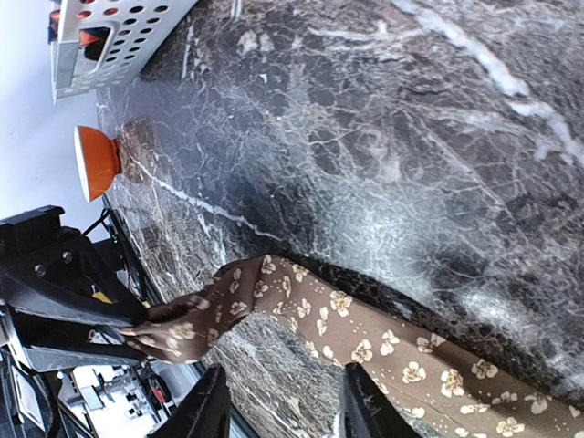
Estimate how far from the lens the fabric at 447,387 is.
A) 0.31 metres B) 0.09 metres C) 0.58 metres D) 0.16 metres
B
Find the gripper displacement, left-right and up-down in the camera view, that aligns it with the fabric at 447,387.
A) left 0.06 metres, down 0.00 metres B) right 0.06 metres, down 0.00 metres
B
